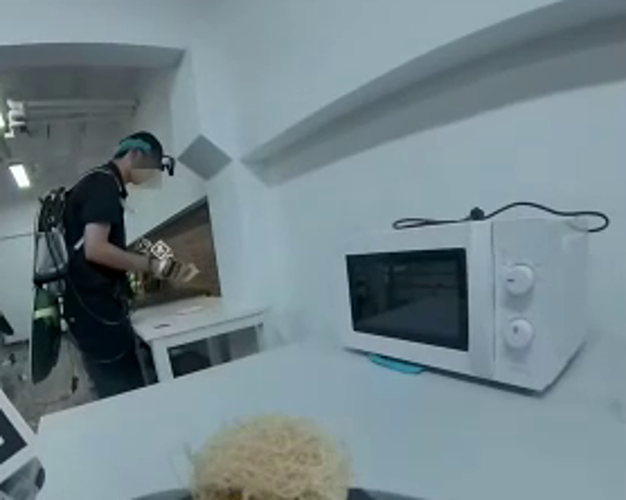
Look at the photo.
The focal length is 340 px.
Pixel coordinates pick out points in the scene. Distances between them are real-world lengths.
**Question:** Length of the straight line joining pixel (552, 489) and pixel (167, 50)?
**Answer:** Approximately 2.1m.

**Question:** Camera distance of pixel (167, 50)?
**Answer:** Approximately 1.6m.

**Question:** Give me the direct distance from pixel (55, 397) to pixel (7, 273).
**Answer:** Approximately 2.7m.

